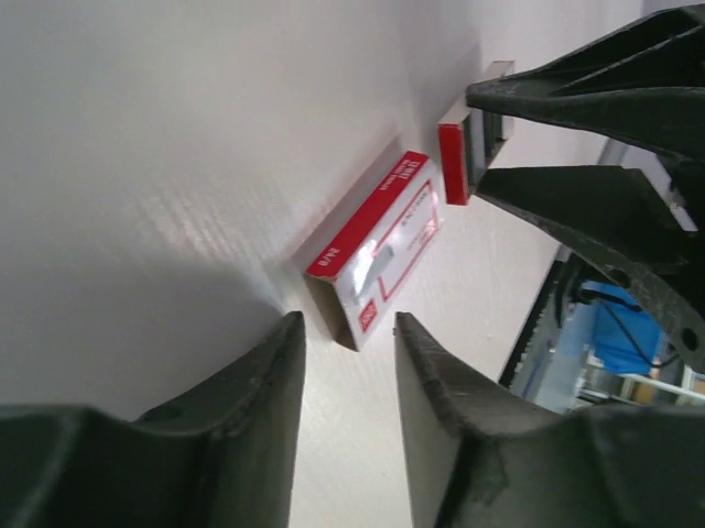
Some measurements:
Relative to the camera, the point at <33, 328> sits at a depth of 9 cm.
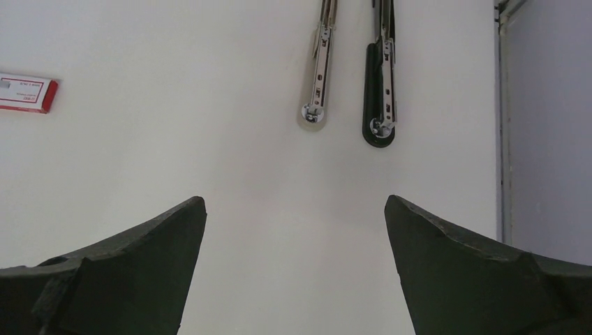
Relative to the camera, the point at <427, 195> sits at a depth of 37 cm.
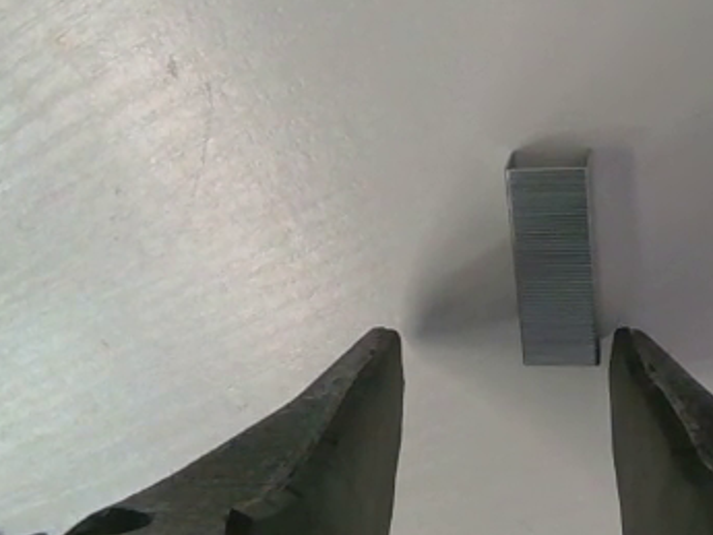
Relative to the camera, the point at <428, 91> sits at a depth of 13 cm.
